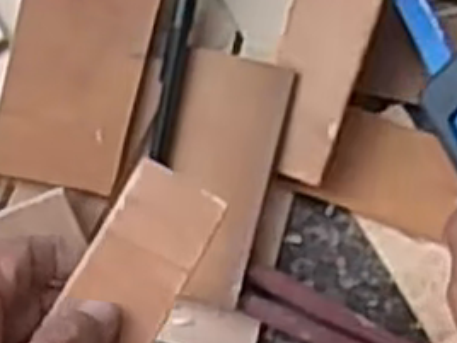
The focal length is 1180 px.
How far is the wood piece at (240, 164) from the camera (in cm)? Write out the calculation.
Endpoints: (245, 57), (189, 303)
True span: about 11.5 cm
Span in the image = sqrt((245 - 189)^2 + (303 - 57)^2) = 252 px
Distance from the camera = focal length * true span / span in the image = 1180 * 11.5 / 252 = 53.8 cm
